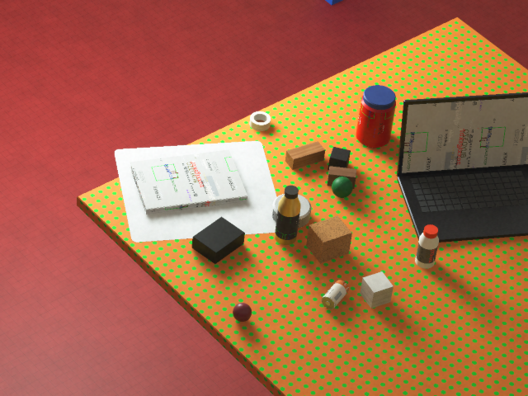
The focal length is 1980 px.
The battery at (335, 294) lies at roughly 4.15 metres from the camera.
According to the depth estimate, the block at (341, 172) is 4.43 metres from the camera.
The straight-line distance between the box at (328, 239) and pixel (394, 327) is 0.24 metres.
